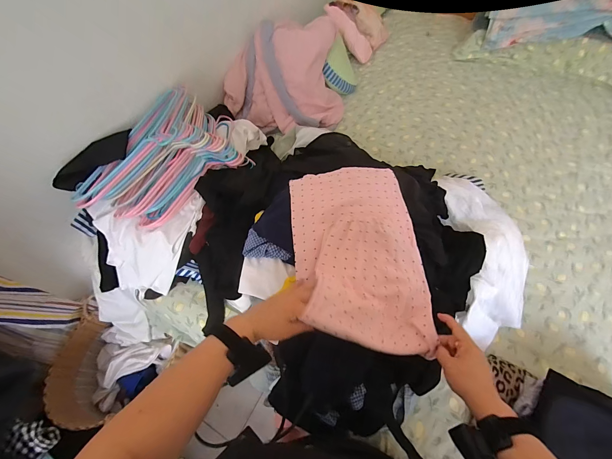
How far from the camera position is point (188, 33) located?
0.974 metres

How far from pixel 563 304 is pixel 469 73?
110.0cm

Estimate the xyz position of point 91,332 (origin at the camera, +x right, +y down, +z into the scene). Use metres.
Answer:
(-0.771, 0.369, 0.984)

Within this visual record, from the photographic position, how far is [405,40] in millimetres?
1414

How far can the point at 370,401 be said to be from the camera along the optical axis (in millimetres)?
581

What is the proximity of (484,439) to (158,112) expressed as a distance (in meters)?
1.033

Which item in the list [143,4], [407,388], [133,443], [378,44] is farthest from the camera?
[378,44]

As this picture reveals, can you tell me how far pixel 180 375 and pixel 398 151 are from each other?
99.9 centimetres

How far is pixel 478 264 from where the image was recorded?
694 millimetres

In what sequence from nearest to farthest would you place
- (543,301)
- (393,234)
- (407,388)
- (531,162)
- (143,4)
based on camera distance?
1. (393,234)
2. (407,388)
3. (543,301)
4. (143,4)
5. (531,162)

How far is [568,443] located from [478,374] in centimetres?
32.1

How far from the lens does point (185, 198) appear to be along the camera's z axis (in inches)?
31.67

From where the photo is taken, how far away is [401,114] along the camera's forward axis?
1.159 meters

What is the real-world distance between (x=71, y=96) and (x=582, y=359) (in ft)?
4.626

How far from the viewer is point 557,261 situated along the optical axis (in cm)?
78.5

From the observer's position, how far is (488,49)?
1278 millimetres

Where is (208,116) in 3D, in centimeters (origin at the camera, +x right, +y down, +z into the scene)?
(-33.8, -39.5, 95.5)

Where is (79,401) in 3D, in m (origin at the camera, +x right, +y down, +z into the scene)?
(-0.783, 0.596, 0.948)

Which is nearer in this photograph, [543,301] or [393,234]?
[393,234]

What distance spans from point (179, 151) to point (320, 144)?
0.449 m

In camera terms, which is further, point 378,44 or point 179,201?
point 378,44

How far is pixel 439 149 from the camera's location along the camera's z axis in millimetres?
1036

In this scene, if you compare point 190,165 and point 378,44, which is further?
point 378,44
